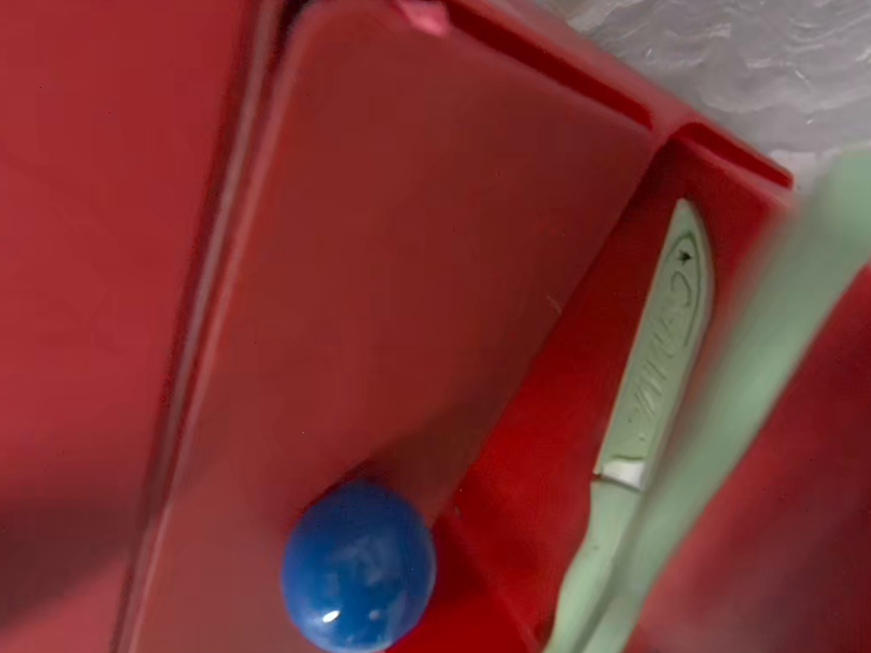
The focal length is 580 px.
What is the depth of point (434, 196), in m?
0.080
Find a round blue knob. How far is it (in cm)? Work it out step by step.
Location: (360, 544)
Edges: (310, 507), (405, 633)
Size in pixels = √((405 - 310)² + (633 - 507)²) = 158 px
Real size ≈ 2.8 cm
Distance = focal length · real size / size in pixels = 580 · 2.8 / 158 = 10.3 cm
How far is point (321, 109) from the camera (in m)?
0.064
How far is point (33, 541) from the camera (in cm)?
8.0
